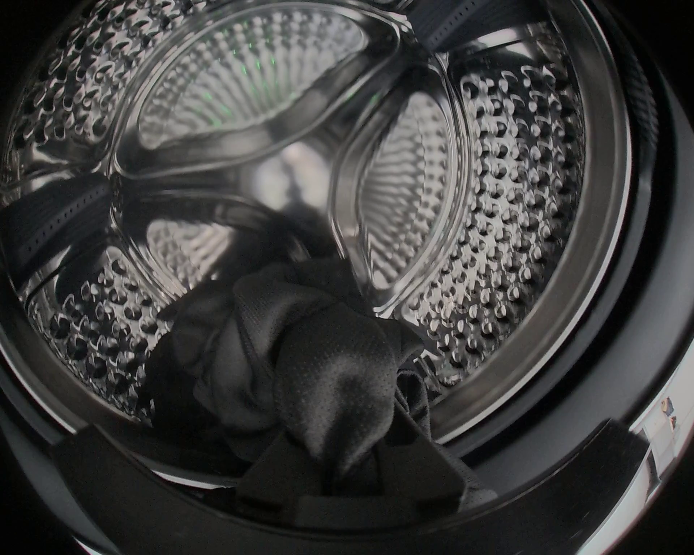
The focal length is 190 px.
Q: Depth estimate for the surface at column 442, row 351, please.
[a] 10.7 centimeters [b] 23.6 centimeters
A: [b] 23.6 centimeters
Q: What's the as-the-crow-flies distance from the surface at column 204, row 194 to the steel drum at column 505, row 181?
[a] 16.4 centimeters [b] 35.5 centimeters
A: [b] 35.5 centimeters
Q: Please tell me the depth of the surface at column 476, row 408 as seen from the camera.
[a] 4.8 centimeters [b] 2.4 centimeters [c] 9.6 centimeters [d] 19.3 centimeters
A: [c] 9.6 centimeters
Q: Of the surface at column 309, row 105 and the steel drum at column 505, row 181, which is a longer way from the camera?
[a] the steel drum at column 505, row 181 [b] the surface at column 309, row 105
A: [a] the steel drum at column 505, row 181
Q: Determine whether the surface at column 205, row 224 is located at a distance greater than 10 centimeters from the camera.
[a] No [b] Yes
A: [b] Yes
